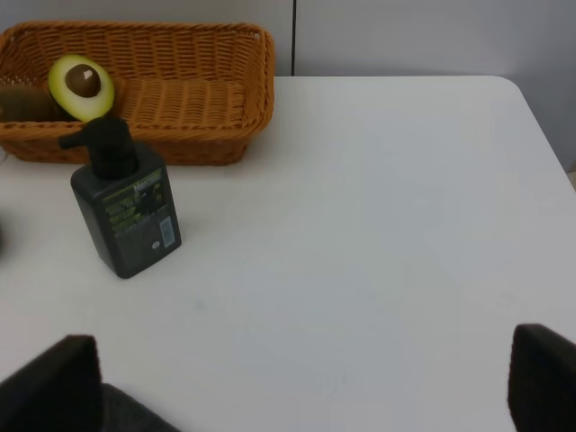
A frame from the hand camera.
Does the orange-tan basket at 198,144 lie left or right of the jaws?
Hmm, left.
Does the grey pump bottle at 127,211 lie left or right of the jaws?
Hmm, left.
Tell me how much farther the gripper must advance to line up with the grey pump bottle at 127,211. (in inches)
11.0 inches ahead.
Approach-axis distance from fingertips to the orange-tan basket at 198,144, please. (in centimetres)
40.3 centimetres from the fingertips.
